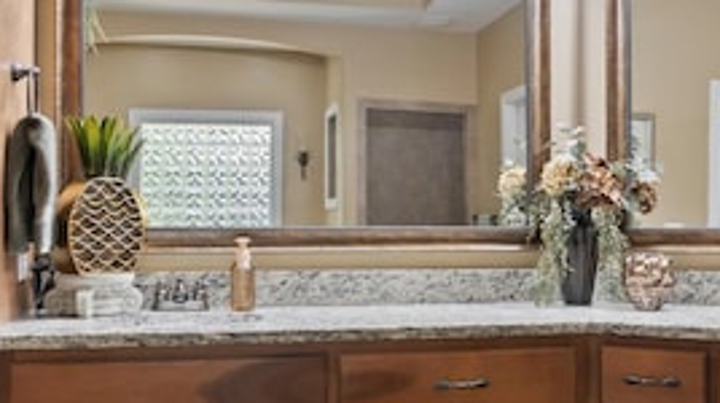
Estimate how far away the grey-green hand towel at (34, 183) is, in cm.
224.6
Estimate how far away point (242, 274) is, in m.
2.561
